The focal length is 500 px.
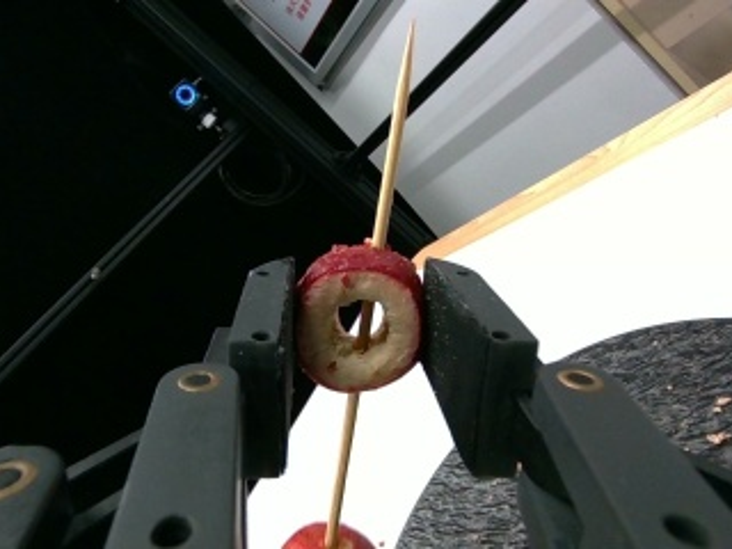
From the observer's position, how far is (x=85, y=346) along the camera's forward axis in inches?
43.71

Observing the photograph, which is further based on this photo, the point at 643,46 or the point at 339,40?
the point at 339,40

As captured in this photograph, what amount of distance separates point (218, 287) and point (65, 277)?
1.282 feet

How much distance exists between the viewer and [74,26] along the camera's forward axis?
1309 mm

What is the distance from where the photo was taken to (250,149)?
5.053 ft

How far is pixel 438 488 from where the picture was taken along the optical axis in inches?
9.83

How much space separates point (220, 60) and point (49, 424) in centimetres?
105.7

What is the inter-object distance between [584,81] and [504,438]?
1625mm

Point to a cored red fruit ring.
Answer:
[339, 353]

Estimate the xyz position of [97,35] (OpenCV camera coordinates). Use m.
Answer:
(-0.771, -0.687, 1.349)

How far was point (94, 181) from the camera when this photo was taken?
1.239 meters

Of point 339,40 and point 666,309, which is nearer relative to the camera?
point 666,309

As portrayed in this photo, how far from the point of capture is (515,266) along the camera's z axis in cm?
40.2

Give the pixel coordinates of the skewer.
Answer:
[396, 126]

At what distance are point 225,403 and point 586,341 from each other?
253mm

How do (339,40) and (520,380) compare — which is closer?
(520,380)

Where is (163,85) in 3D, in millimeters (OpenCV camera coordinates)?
(-619, -578, 1461)

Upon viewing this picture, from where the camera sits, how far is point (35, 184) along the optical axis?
3.783ft

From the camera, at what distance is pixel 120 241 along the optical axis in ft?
3.947
